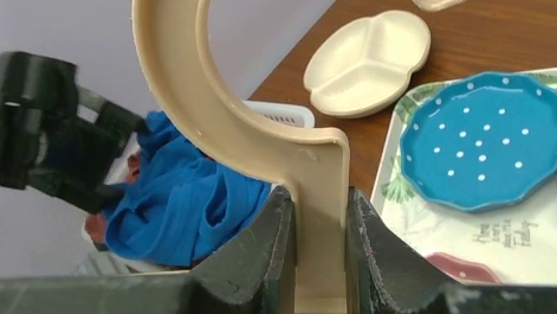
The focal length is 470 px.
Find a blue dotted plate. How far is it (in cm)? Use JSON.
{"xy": [484, 143], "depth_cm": 54.9}
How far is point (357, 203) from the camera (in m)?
0.125
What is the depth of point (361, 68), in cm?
71.8
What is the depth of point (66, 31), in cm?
67.7
